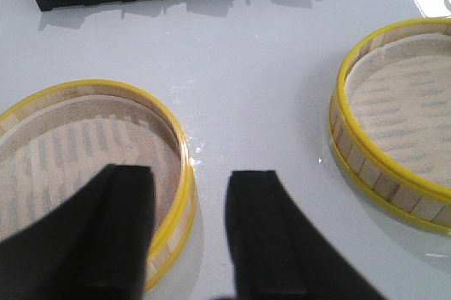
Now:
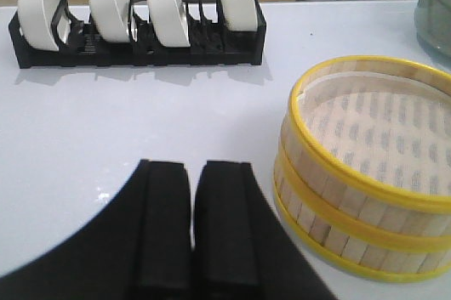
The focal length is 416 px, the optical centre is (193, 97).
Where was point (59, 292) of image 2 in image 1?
on the gripper
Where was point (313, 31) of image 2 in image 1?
out of view
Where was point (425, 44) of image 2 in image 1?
out of view
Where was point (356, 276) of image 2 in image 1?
[426, 232]
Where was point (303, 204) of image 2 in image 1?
[366, 159]
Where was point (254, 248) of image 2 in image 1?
on the gripper
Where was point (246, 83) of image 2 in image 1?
[291, 8]
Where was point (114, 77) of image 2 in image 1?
[142, 13]
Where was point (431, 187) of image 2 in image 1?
out of view
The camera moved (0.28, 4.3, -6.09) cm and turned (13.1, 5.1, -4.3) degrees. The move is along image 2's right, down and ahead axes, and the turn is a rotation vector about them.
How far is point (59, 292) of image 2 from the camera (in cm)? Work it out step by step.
Same point in image 1: it moves with the camera, so can't triangulate
Depth ≈ 6.4 cm
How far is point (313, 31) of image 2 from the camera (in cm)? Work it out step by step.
Same point in image 1: out of view, so can't triangulate
Depth ≈ 80.0 cm
